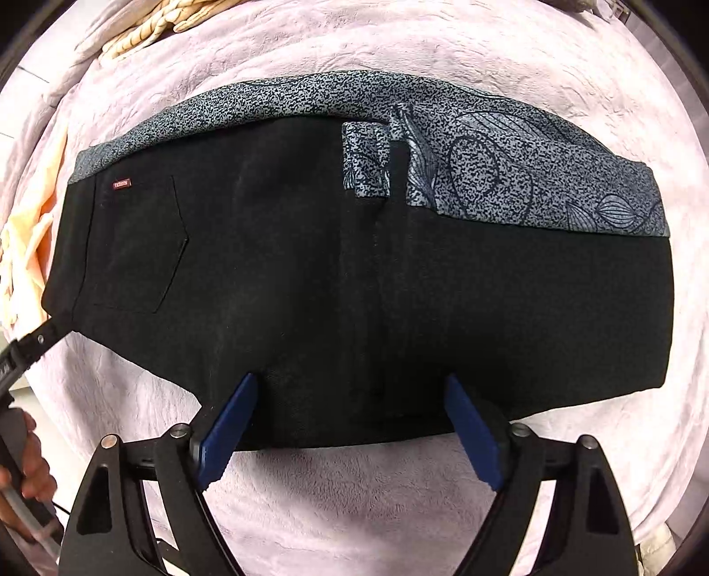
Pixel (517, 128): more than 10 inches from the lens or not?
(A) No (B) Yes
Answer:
A
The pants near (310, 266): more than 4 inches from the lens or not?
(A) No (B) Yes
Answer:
B
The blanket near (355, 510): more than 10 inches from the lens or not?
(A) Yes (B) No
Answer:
B
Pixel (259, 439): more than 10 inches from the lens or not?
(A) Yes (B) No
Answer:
B
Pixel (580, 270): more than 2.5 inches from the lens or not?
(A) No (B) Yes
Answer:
B
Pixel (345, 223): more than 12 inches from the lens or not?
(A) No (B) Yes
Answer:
A
